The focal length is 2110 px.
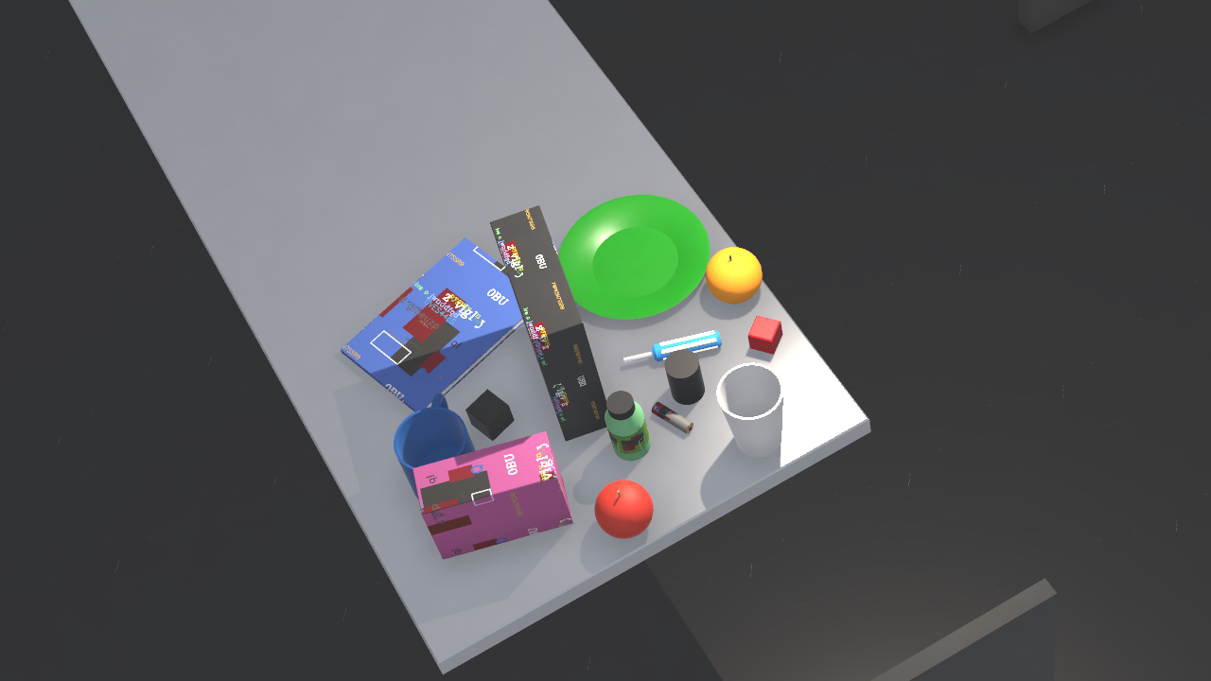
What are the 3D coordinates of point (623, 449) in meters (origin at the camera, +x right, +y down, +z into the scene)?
(0.019, 0.121, 2.337)

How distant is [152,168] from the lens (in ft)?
12.869

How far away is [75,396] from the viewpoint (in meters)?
3.657

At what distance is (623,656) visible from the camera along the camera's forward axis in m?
3.214

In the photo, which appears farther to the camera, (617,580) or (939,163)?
(939,163)

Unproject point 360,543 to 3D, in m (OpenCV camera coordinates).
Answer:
(-0.395, 0.327, 3.400)

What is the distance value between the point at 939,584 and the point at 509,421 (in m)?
1.043

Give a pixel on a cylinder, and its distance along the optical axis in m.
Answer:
(684, 376), 2.339 m

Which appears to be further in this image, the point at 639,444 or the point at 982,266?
the point at 982,266

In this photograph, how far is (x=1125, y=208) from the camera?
11.560 ft

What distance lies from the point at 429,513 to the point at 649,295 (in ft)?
1.335

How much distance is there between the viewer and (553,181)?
2.596m

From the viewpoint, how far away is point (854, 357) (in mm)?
3447

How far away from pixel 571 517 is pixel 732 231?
1.387 meters

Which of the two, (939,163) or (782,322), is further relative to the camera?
(939,163)

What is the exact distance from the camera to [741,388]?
7.575 ft

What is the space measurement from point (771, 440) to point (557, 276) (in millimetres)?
296

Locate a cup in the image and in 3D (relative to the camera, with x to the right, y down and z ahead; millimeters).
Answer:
[753, 408], at (164, 75, 2339)

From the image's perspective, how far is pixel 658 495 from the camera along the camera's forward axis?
7.630 feet
